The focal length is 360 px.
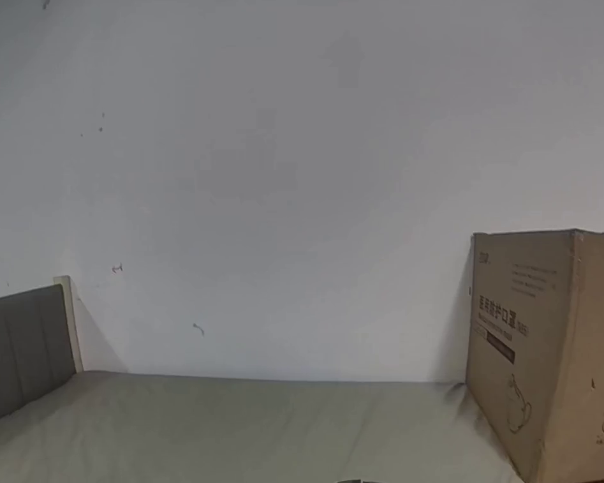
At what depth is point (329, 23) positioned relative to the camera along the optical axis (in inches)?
45.55

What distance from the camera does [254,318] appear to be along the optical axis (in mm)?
1190

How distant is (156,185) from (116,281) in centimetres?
38.3

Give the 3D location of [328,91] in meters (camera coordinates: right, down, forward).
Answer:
(0.071, -0.499, 1.157)

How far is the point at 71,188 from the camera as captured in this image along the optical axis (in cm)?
131.8

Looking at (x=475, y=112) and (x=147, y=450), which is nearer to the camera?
(x=147, y=450)

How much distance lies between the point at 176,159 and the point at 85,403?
2.795 feet

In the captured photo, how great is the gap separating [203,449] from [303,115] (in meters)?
1.005

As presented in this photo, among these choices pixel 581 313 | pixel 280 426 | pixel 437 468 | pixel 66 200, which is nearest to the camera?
pixel 581 313

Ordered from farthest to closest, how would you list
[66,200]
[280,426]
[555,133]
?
[66,200] → [555,133] → [280,426]

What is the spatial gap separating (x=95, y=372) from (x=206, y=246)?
2.267 feet

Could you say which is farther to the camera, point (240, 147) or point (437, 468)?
point (240, 147)

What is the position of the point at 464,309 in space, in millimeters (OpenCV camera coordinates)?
(525, 205, 1080)

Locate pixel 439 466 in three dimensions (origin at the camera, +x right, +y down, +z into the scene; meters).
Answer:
(0.271, 0.443, 0.588)

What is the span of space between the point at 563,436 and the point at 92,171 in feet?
5.460

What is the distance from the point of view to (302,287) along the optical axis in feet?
3.825

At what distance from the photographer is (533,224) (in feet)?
3.422

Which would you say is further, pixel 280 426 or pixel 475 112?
pixel 475 112

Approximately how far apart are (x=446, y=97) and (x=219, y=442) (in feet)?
3.928

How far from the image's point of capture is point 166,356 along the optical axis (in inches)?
48.91

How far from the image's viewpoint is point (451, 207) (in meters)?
1.091

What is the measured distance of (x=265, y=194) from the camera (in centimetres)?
118.9

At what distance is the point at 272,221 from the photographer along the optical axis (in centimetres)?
118.4
